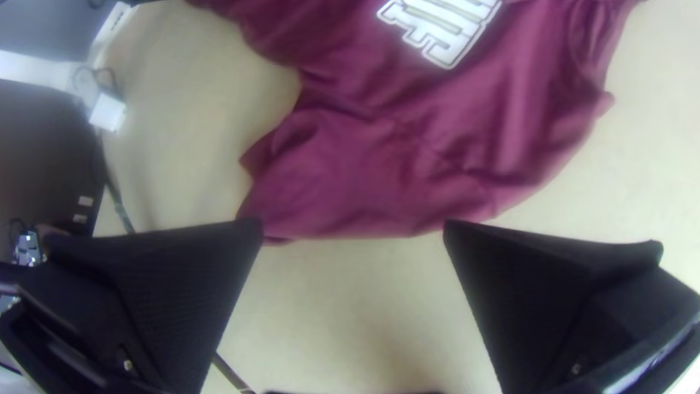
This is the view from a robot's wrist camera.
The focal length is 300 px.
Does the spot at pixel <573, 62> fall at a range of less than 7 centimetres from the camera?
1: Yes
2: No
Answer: 2
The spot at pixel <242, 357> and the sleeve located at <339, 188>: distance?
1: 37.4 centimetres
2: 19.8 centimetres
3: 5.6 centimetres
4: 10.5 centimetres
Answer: 2
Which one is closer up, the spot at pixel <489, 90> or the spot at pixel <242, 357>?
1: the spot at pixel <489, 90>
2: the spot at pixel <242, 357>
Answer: 1
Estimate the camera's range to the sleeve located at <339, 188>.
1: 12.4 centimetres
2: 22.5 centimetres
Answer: 2
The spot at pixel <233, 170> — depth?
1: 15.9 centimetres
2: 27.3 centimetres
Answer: 2
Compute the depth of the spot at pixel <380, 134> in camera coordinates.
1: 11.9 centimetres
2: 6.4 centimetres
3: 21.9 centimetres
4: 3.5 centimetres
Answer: 3
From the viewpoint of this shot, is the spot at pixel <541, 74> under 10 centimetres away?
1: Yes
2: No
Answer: 2
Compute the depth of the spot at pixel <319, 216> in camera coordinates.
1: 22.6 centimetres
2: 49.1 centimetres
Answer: 1
